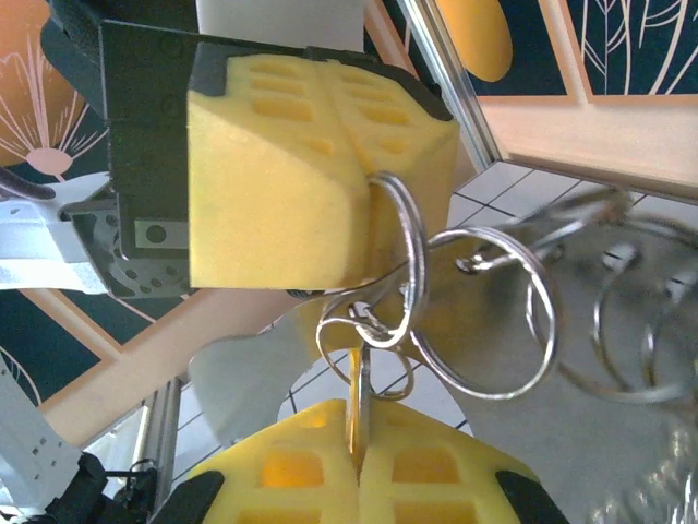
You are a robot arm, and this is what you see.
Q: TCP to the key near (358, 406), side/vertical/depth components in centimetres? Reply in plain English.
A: The fingertips need to go 0.0 cm left, 1.2 cm up and 0.7 cm back.
